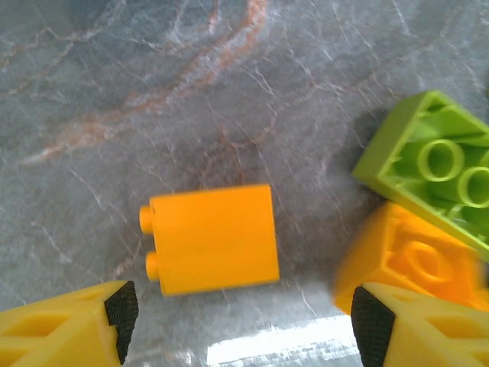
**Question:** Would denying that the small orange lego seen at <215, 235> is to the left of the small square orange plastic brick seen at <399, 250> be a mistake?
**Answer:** Yes

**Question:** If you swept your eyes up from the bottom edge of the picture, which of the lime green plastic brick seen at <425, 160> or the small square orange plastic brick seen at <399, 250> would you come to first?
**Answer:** The small square orange plastic brick

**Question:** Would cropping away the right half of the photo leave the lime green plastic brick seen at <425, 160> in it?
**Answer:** No

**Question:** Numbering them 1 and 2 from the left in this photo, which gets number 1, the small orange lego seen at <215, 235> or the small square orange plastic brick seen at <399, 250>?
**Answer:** The small orange lego

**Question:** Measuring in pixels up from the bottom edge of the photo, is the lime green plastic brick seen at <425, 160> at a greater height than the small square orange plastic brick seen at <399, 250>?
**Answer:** Yes

